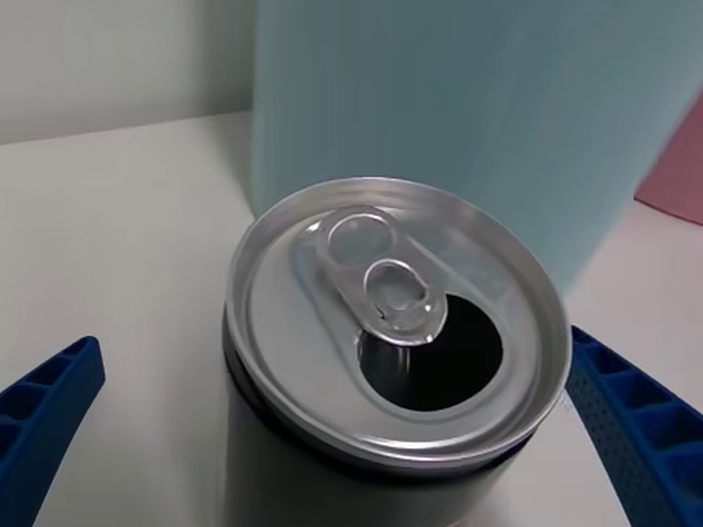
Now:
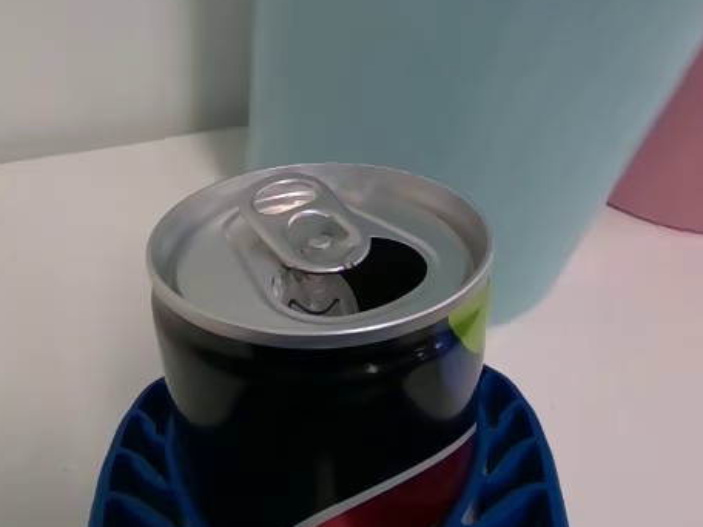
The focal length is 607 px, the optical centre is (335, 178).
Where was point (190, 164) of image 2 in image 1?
[190, 148]
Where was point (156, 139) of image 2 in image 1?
[157, 122]
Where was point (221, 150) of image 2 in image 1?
[223, 134]
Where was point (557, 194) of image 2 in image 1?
[574, 188]
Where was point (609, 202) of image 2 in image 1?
[636, 197]
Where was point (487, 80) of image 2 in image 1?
[496, 59]
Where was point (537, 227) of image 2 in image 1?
[551, 223]
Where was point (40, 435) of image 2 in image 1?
hidden
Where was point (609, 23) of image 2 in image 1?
out of view
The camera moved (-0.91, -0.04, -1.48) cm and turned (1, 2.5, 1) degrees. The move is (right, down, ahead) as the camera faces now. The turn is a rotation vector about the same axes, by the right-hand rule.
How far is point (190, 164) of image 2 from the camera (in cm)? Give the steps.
Match in image 1: (190, 148)
Lens distortion: small
With the camera's turn undone = (190, 148) rotated by (-1, -2.5, -1) degrees = (161, 161)
Shift in x = 161 - 190 = -29 px
Pixels from centre = 161 - 335 = -174 px
Depth = (focal length × move right - pixels from centre × move ahead) / shift = (607 × (-0.91) - (-174) × (-1.48)) / (-29) = (-552.37 - 257.52) / (-29) = -809.89 / (-29) = 27.9 cm
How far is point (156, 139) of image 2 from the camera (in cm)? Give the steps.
Match in image 1: (157, 122)
Lens distortion: small
With the camera's turn undone = (157, 122) rotated by (-1, -2.5, -1) degrees = (127, 135)
Shift in x = 127 - 156 = -29 px
Pixels from centre = 127 - 335 = -208 px
Depth = (focal length × move right - pixels from centre × move ahead) / shift = (607 × (-0.91) - (-208) × (-1.48)) / (-29) = (-552.37 - 307.84) / (-29) = -860.21 / (-29) = 29.7 cm
